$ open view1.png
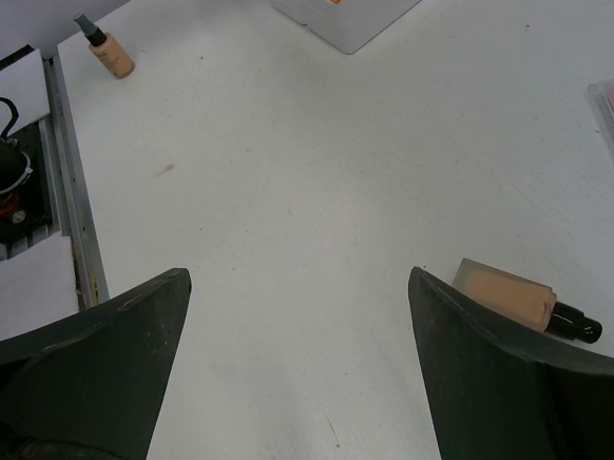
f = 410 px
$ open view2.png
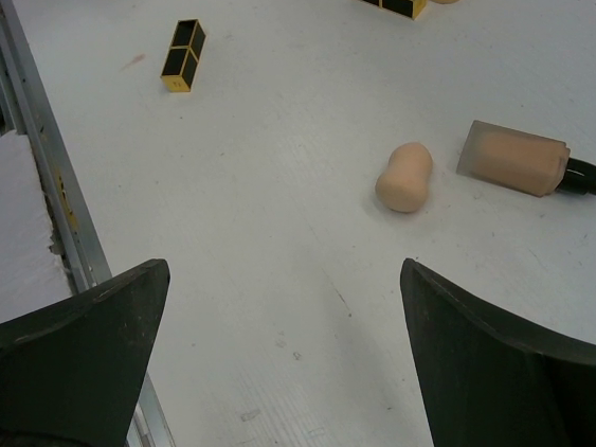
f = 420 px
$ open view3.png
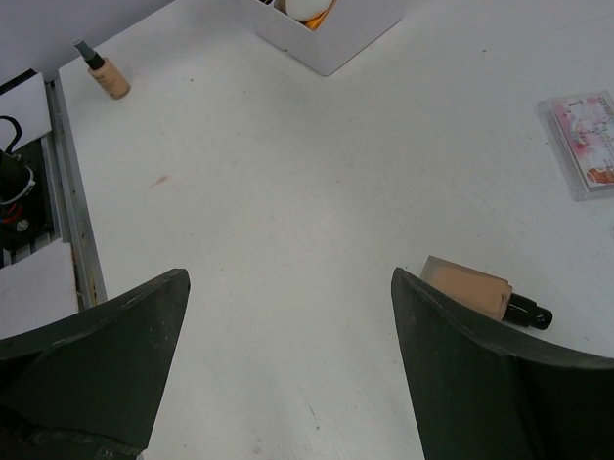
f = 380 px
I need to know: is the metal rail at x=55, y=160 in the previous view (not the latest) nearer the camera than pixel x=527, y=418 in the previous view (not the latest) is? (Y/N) N
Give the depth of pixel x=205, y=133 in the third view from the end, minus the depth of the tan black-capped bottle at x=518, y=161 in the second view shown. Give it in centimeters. 21.7 centimetres
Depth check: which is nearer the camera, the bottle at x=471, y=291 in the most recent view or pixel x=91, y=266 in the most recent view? the bottle at x=471, y=291 in the most recent view
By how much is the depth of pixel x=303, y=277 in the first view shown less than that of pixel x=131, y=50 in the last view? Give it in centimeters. 29.6 centimetres
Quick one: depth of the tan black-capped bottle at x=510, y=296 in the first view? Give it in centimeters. 29.1 centimetres
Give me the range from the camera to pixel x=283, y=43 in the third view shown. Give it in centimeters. 54.0 centimetres
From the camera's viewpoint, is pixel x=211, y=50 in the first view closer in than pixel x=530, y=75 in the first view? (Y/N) N
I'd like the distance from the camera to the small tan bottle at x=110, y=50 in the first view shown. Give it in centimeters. 57.9 centimetres
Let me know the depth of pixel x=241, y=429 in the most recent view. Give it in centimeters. 32.7 centimetres
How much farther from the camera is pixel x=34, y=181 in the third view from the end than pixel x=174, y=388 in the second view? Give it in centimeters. 24.7 centimetres
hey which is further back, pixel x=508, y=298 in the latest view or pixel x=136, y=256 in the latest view pixel x=136, y=256 in the latest view
